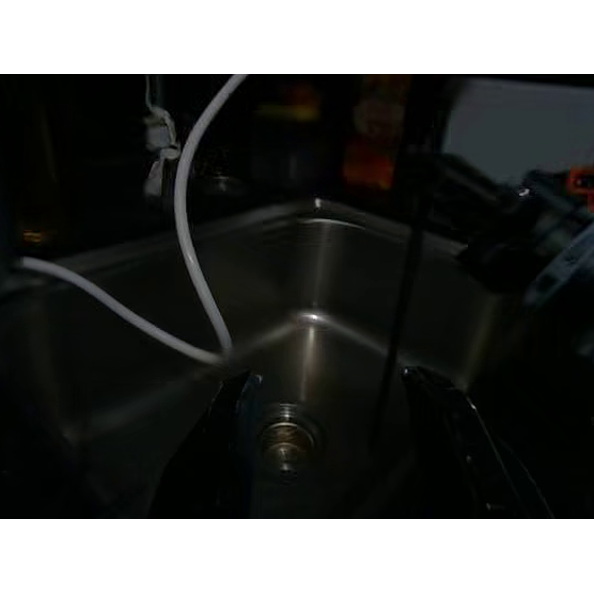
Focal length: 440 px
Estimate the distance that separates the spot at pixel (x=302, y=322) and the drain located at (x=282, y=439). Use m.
roughly 0.219 meters
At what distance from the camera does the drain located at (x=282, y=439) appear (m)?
About 0.538 meters from the camera.
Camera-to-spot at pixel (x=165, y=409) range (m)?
That's 0.527 meters.
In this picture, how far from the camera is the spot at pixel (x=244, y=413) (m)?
0.093 meters.
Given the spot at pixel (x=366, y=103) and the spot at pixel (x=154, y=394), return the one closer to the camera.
The spot at pixel (x=154, y=394), by the look of it.
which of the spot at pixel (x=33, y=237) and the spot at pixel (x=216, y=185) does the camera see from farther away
The more distant is the spot at pixel (x=216, y=185).
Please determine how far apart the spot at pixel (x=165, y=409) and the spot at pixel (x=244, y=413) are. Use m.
It comes to 0.473 meters.
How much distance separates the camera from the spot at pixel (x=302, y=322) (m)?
Around 0.707 meters.
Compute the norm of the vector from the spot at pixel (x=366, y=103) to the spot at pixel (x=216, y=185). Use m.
My estimate is 0.278 meters.
